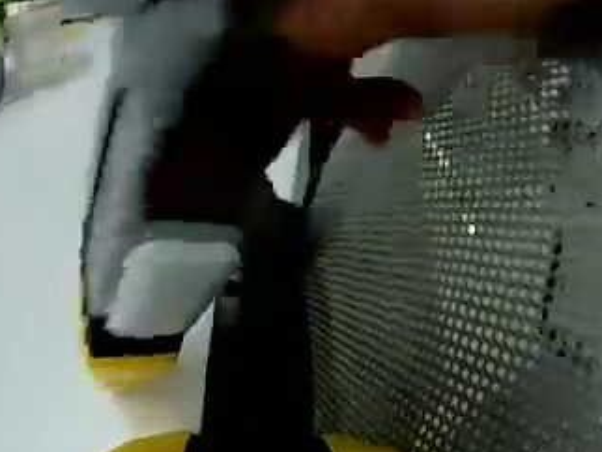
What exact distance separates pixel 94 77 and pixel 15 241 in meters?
0.324

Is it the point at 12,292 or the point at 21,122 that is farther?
the point at 21,122

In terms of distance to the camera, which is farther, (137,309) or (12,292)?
(12,292)

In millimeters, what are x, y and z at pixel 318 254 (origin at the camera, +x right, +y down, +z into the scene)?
(8, 13, 172)

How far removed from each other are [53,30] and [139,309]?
58.4cm

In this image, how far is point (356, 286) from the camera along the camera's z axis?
145 millimetres

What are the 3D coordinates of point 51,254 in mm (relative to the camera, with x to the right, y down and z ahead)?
(-137, 15, 186)

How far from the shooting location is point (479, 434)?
3.08 inches

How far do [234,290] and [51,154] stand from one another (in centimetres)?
24.5

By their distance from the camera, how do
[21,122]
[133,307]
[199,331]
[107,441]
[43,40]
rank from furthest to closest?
[43,40], [21,122], [199,331], [107,441], [133,307]

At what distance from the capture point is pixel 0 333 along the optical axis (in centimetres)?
14.4

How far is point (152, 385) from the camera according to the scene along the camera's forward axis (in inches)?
5.20

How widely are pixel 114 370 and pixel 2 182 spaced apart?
0.244 metres

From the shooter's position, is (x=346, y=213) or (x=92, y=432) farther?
(x=346, y=213)

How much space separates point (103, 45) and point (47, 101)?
27.0cm

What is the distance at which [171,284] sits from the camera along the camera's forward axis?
75 millimetres

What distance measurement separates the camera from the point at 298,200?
213 mm

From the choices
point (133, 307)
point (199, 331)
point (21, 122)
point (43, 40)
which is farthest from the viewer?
point (43, 40)

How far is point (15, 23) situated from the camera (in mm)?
401

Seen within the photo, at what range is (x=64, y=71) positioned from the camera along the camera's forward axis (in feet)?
1.569

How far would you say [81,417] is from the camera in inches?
4.68

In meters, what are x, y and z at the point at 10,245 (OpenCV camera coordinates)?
(-0.175, 0.011, 0.192)

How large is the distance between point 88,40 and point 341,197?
0.756 m
